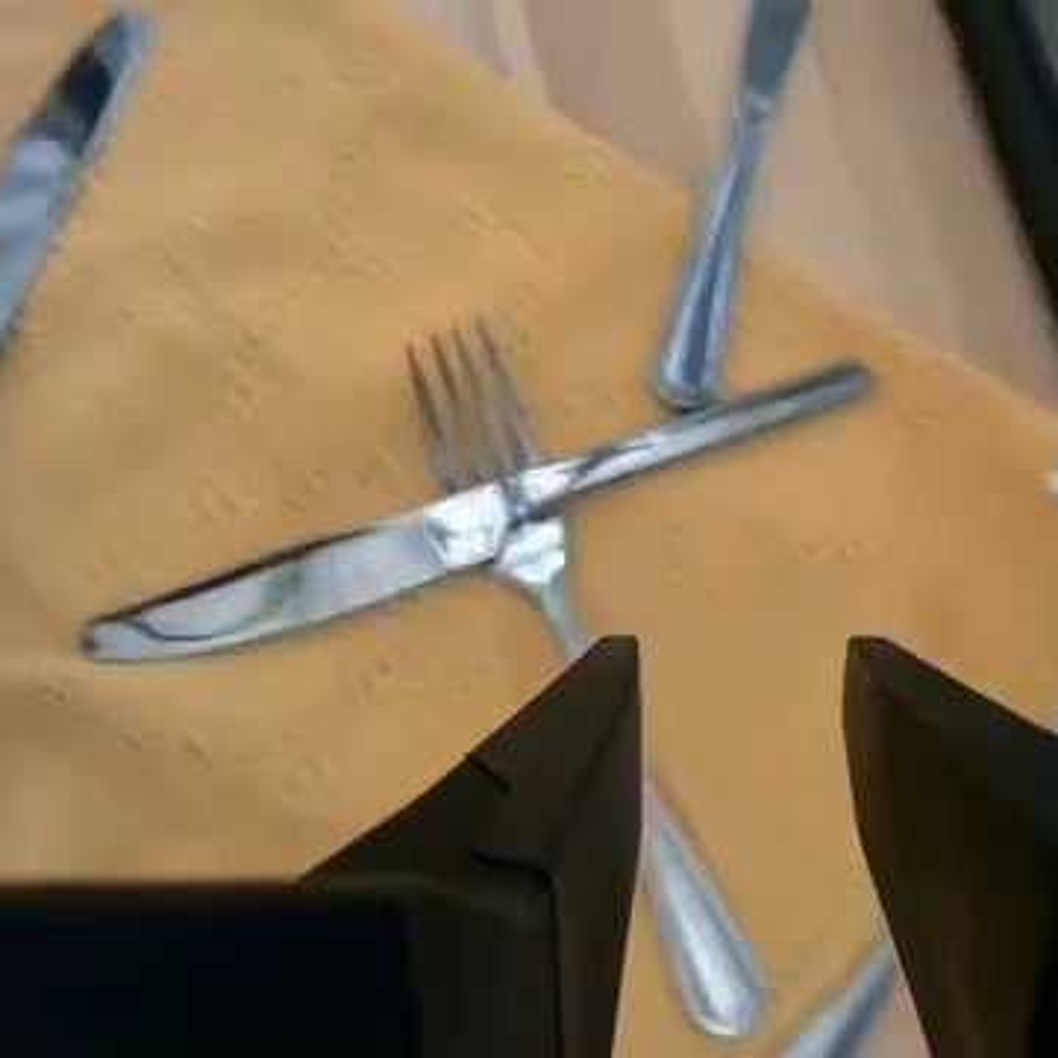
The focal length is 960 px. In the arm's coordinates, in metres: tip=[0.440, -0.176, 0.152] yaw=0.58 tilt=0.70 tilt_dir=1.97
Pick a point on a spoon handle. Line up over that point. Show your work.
Spoon handle: pixel (718, 218)
Spot straight below the gripper: (609, 779)
Offset right in the picture: about 0.029 m
Offset up in the picture: about 0.166 m
Picture right, in the arm's axes = (cos(yaw), sin(yaw)) = (cos(0.58), sin(0.58)) = (0.836, 0.548)
Picture up, in the arm's axes = (-sin(yaw), cos(yaw)) = (-0.548, 0.836)
Move = offset right * picture right + offset up * picture up = 0.029 * (0.836, 0.548) + 0.166 * (-0.548, 0.836) = (-0.067, 0.155) m
Goal = tip + move = (0.440, -0.176) + (-0.067, 0.155) = (0.373, -0.021) m
Distance to move = sqrt((-0.067)^2 + 0.155^2) = 0.169 m
Lined up already (within 0.02 m)? 0.169 >= 0.02, so no
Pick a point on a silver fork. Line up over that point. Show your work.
Silver fork: pixel (533, 551)
Spot straight below the gripper: (609, 779)
Offset right in the picture: about -0.022 m
Offset up in the picture: about 0.059 m
Picture right, in the arm's axes = (cos(yaw), sin(yaw)) = (cos(0.58), sin(0.58)) = (0.836, 0.548)
Picture up, in the arm's axes = (-sin(yaw), cos(yaw)) = (-0.548, 0.836)
Move = offset right * picture right + offset up * picture up = -0.022 * (0.836, 0.548) + 0.059 * (-0.548, 0.836) = (-0.051, 0.037) m
Goal = tip + move = (0.440, -0.176) + (-0.051, 0.037) = (0.389, -0.139) m
Distance to move = sqrt((-0.051)^2 + 0.037^2) = 0.063 m
Lined up already (within 0.02 m)? 0.063 >= 0.02, so no
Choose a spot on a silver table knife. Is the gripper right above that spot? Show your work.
Silver table knife: pixel (454, 536)
Spot straight below the gripper: (609, 779)
Offset right in the picture: about -0.043 m
Offset up in the picture: about 0.062 m
Picture right, in the arm's axes = (cos(yaw), sin(yaw)) = (cos(0.58), sin(0.58)) = (0.836, 0.548)
Picture up, in the arm's axes = (-sin(yaw), cos(yaw)) = (-0.548, 0.836)
Move = offset right * picture right + offset up * picture up = -0.043 * (0.836, 0.548) + 0.062 * (-0.548, 0.836) = (-0.070, 0.028) m
Goal = tip + move = (0.440, -0.176) + (-0.070, 0.028) = (0.370, -0.148) m
Distance to move = sqrt((-0.070)^2 + 0.028^2) = 0.075 m
Lined up (within 0.02 m)? 0.075 >= 0.02, so no
